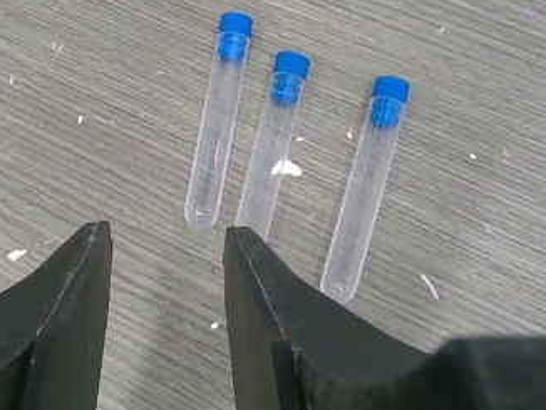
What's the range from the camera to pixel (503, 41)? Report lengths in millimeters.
About 262 mm.
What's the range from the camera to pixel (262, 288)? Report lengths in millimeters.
About 104 mm.
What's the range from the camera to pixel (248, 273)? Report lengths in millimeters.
About 113 mm.
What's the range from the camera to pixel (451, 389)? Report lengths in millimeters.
About 38 mm.
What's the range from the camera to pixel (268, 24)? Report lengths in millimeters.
About 261 mm.
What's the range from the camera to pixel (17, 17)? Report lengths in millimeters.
About 259 mm.
